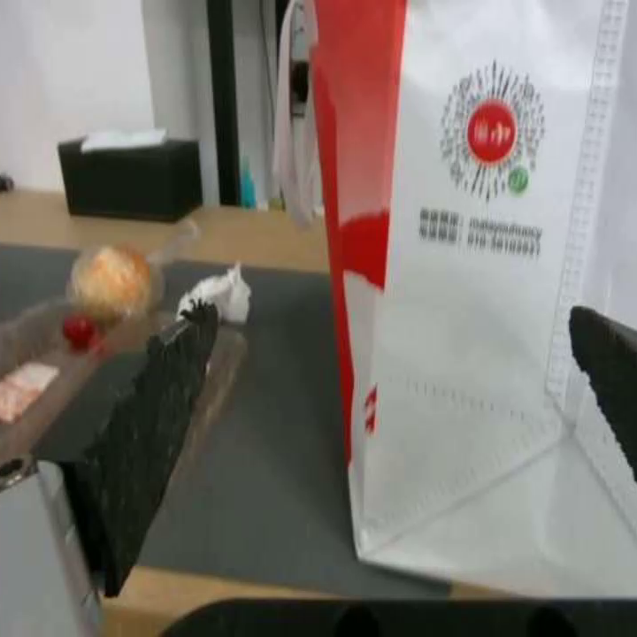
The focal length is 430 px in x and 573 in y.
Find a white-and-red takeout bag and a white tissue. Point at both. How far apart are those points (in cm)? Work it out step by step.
White-and-red takeout bag: at (487, 209), depth ≈ 20.6 cm
White tissue: at (227, 290), depth ≈ 49.5 cm
Difference across the image ≈ 21.5 cm
Depth difference = 49.5 - 20.6 = 28.9 cm
Total distance = √(difference across the image² + depth difference²) = √(21.5² + 28.9²) = 36.0 cm
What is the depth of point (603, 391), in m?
0.112
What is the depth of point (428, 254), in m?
0.218
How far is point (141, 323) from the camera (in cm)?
45.1
